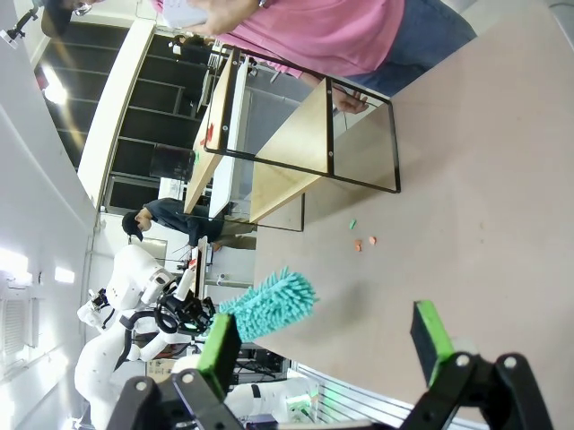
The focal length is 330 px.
is the spot at pixel <302, 137> behind the spot at pixel <69, 196> depth-wise
No.
Distance of the spot at pixel <456, 279> from the lens in cm? Leave out the unit.
42.3
Measure the shelf at <296, 126> to the spot at pixel <352, 139>, straight line. Measure in cm. Leave out the unit.
17.5
Is the shelf at <296, 126> further back in the scene than the spot at pixel <435, 73>?
Yes.
Out of the spot at pixel <471, 316> and the spot at pixel <309, 118>, which is closer in?
spot at pixel <471, 316>
